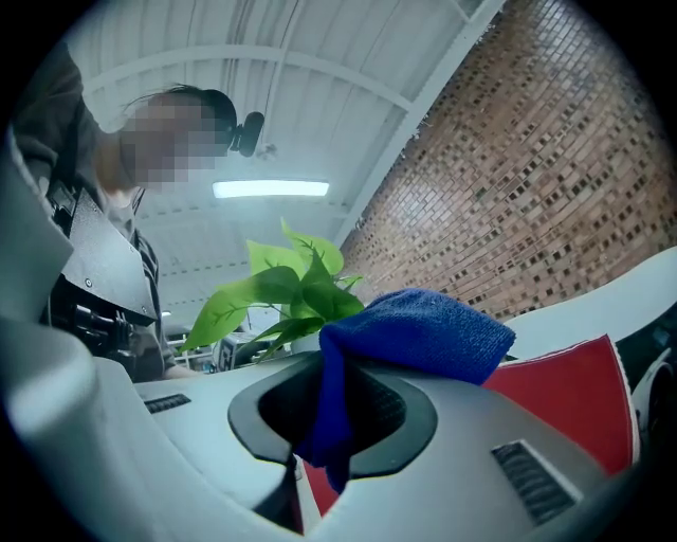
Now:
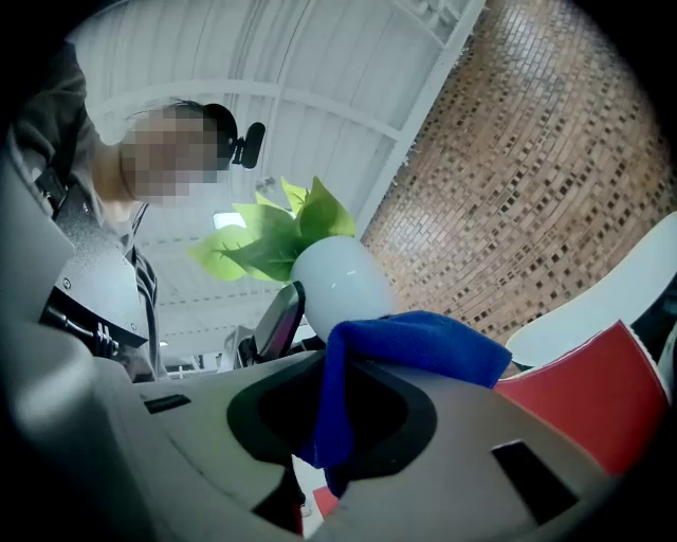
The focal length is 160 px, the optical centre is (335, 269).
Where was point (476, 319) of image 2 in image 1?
[470, 302]
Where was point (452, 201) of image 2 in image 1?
[460, 181]
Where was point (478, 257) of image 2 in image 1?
[480, 242]
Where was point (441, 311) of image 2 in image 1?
[437, 290]
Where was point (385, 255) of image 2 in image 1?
[387, 229]
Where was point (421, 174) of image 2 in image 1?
[431, 149]
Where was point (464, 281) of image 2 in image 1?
[463, 263]
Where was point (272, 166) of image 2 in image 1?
[273, 133]
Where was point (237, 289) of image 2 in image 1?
[238, 258]
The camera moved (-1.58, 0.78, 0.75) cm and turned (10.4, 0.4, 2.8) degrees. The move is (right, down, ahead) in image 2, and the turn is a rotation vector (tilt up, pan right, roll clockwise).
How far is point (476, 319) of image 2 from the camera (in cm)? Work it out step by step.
Same point in image 1: (470, 302)
Lens distortion: too large to triangulate
Depth ≈ 109.4 cm
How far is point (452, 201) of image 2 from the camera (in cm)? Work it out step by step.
Same point in image 1: (460, 181)
Lens distortion: too large to triangulate
Depth ≈ 120.4 cm
